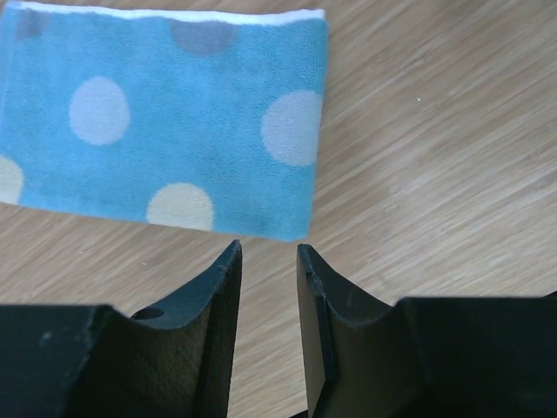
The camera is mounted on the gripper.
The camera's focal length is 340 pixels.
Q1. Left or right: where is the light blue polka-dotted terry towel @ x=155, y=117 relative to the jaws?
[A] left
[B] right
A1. A

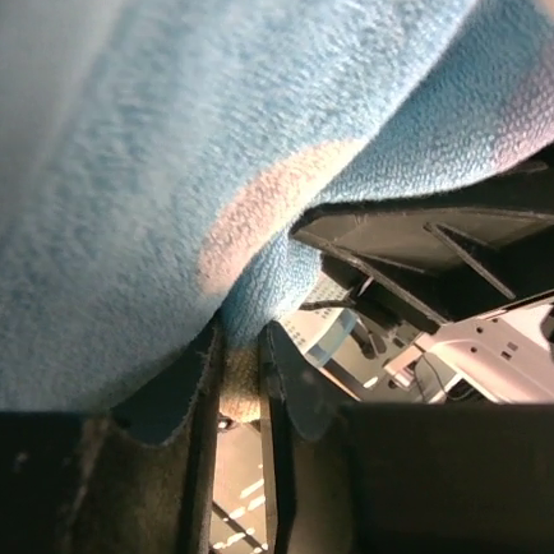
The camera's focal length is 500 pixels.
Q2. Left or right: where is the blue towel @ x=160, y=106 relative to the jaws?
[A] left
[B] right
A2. A

